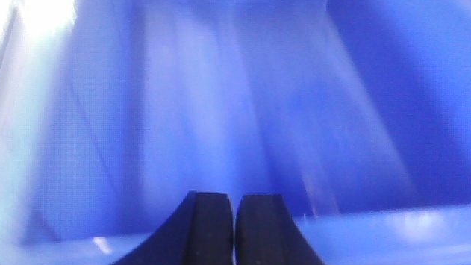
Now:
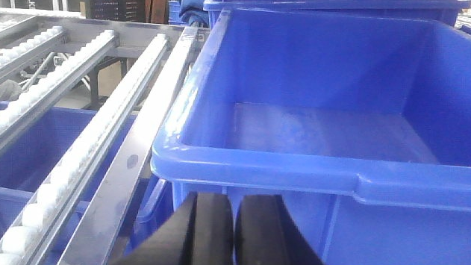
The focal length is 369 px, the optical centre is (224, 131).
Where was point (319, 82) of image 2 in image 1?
out of view
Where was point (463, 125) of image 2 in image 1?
[387, 36]
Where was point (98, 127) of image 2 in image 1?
out of view
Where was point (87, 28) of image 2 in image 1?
out of view
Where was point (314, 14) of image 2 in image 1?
out of view
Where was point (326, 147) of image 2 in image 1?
[244, 69]
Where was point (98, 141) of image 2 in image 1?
out of view
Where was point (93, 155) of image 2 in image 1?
out of view
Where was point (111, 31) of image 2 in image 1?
out of view
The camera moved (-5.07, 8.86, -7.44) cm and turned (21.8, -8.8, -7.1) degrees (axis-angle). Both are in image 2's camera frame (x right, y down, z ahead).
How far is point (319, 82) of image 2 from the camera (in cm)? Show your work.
Same point in image 1: out of view, so can't triangulate
Depth ≈ 64.0 cm
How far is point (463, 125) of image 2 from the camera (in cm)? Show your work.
Same point in image 1: (387, 36)
Lens distortion: small
Corrected for the turn = (387, 36) rotated by (-21.8, 8.8, 7.1) degrees = (460, 203)
Parallax in y = 203 − 125 = 78 px
Pixels from centre = 203 − 131 = 72 px
Depth = (focal length × move down − pixels from centre × move ahead) / parallax = (369 × 8.86 − 72 × (-7.44)) / 78 = (3269.34 − (-535.68)) / 78 = 3805.02 / 78 = 48.8 cm
